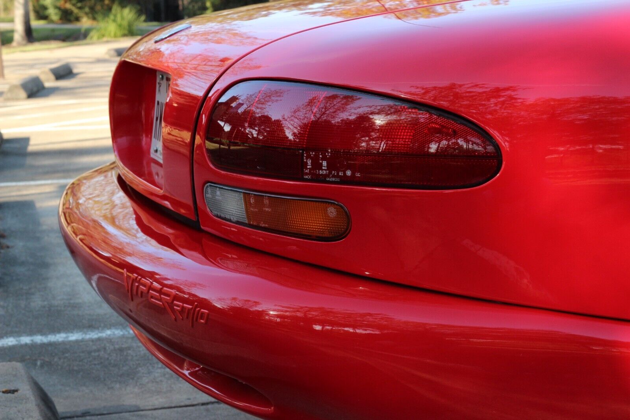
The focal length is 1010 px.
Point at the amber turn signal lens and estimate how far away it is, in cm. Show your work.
Location: (279, 212)
Edges: (206, 200), (348, 226)
Size in pixels = √((348 - 206)² + (226 - 200)²) = 144 px
Physical size ≈ 20.6 cm
Distance = focal length · physical size / size in pixels = 1010 · 20.6 / 144 = 144.5 cm
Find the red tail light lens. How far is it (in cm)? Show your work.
Location: (344, 138)
Edges: (210, 121), (500, 156)
Size in pixels = √((500 - 210)² + (156 - 121)²) = 292 px
Physical size ≈ 39.5 cm
Distance = focal length · physical size / size in pixels = 1010 · 39.5 / 292 = 136.6 cm
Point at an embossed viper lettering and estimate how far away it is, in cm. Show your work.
Location: (164, 299)
Edges: (123, 275), (207, 320)
Size in pixels = √((207 - 123)² + (320 - 275)²) = 95 px
Physical size ≈ 14.1 cm
Distance = focal length · physical size / size in pixels = 1010 · 14.1 / 95 = 149.9 cm
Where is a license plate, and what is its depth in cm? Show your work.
Location: (159, 113)
Edges: (156, 159), (162, 73)
Size in pixels = √((162 - 156)² + (159 - 73)²) = 86 px
Physical size ≈ 15.4 cm
Distance = focal length · physical size / size in pixels = 1010 · 15.4 / 86 = 180.9 cm
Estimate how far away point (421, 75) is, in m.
1.330
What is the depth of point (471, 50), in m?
1.332
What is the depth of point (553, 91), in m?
1.271
